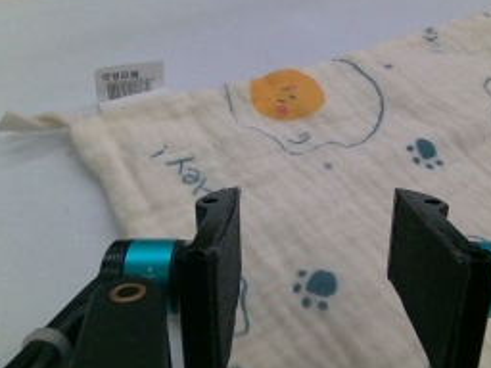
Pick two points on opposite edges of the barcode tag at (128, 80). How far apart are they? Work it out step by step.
True size ≈ 3.1 cm
Edges: (96, 86), (162, 75)
Size in pixels = sqrt((162 - 96)^2 + (86 - 75)^2) = 67 px
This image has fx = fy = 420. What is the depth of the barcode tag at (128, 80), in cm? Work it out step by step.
Distance from the camera = focal length * true size / size in pixels = 420 * 3.1 / 67 = 19.4 cm
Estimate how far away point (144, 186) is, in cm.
16.2
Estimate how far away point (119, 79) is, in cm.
19.9
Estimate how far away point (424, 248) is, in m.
0.087
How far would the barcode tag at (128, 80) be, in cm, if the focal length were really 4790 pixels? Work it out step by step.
Distance from the camera = focal length * true size / size in pixels = 4790 * 3.1 / 67 = 221.6 cm
